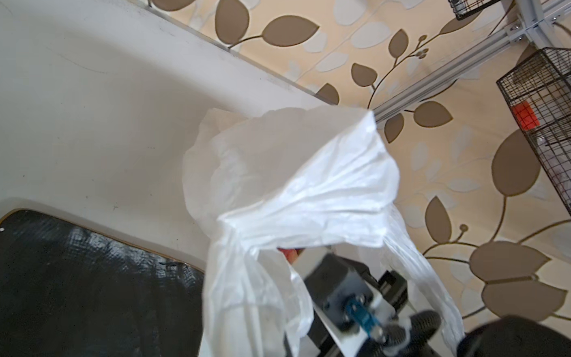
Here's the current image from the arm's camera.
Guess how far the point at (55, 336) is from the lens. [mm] The camera is 210 mm from the point at (55, 336).
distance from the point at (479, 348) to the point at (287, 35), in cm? I'd say 54.1 cm.
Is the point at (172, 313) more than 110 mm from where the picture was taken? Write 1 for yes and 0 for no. 1
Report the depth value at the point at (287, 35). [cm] It's about 54.8 cm away.
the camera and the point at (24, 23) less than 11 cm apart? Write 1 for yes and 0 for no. 0
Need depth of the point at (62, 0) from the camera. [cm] 31.5 cm from the camera.
